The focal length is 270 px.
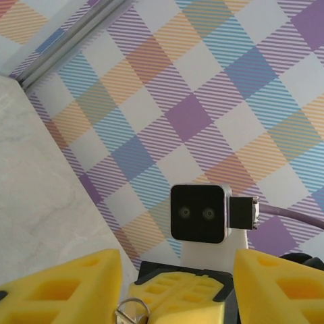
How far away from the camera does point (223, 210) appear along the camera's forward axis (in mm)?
182

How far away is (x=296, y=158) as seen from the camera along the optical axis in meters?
0.586

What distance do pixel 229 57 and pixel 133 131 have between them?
29.1 cm

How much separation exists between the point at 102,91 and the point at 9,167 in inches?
12.13

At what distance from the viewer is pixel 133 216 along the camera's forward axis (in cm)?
69.5

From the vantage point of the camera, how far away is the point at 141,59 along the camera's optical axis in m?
0.664

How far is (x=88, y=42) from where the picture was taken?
69.0 centimetres

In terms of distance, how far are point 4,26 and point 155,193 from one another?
0.486 meters

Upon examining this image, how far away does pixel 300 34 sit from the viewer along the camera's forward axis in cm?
56.7

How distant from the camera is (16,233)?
415 millimetres

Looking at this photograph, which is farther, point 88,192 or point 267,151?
point 88,192

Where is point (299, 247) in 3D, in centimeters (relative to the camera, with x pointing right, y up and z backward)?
(32.1, -20.0, -60.0)

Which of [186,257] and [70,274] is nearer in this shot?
[70,274]

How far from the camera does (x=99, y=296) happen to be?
2.57 inches

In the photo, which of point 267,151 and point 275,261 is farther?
point 267,151

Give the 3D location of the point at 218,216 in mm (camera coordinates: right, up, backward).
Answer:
(39, -38, -183)

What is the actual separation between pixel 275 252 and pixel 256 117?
32.3 centimetres

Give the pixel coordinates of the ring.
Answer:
[132, 312]
